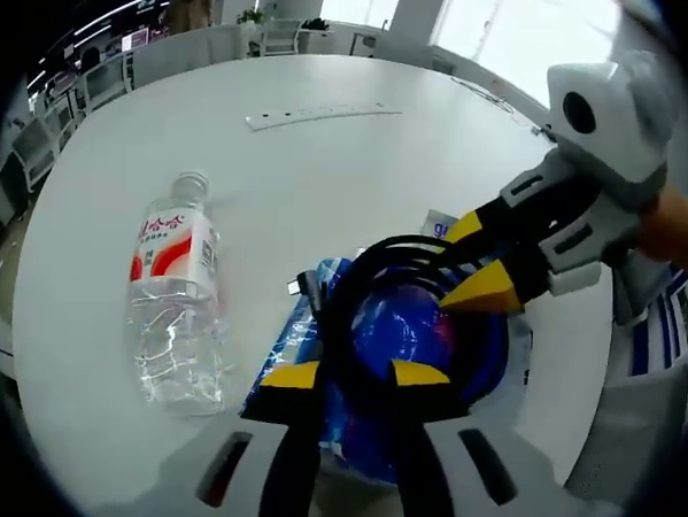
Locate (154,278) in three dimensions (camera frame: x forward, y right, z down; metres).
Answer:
(0.092, -0.093, 0.010)

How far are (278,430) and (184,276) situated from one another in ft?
0.271

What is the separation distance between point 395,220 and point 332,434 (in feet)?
0.597

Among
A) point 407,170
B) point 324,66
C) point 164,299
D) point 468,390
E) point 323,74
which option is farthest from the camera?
point 324,66

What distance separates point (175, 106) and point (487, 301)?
54.5cm

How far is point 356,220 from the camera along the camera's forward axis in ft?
0.690

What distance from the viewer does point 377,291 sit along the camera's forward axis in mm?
134

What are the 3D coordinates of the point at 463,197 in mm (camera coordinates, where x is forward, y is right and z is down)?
(268, 147, -76)

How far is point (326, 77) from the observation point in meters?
0.472

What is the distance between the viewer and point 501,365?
0.440 ft

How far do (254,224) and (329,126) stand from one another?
0.201 m

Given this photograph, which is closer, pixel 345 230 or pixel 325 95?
pixel 345 230

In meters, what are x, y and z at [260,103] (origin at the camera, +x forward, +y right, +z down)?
(0.326, -0.143, -0.255)

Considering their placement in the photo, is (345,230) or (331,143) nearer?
(345,230)

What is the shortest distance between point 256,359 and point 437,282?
0.121 metres

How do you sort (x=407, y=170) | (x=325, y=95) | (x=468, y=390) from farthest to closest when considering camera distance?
(x=325, y=95), (x=407, y=170), (x=468, y=390)

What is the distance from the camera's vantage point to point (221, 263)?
163 mm

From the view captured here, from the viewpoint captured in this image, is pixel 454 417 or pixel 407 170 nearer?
pixel 454 417

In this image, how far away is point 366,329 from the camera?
134mm

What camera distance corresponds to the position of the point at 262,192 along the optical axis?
0.210 meters

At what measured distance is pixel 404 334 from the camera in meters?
0.137

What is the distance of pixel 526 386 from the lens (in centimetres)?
13.0

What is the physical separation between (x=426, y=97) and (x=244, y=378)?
0.718 meters
